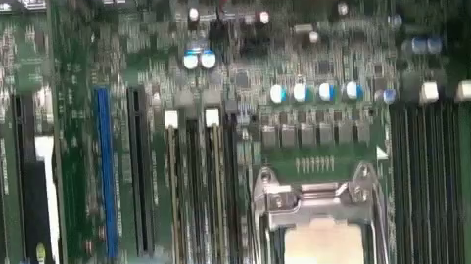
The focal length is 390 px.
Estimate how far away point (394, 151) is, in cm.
21.7
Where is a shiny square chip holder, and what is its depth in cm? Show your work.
Pixel: (320, 241)
Opposite edges: (254, 250), (387, 243)
Size in pixels = sqrt((387 - 254)^2 + (250 - 243)^2) = 133 px
Actual size ≈ 7.5 cm
Depth = focal length * actual size / size in pixels = 390 * 7.5 / 133 = 22.0 cm
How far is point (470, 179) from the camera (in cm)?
21.9
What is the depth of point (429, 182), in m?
0.217
